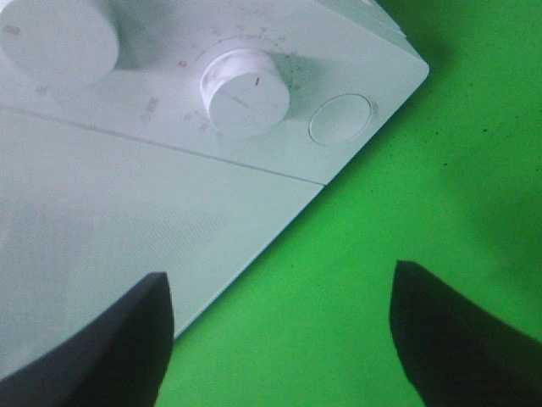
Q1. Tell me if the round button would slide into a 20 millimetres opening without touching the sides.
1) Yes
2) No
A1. 2) No

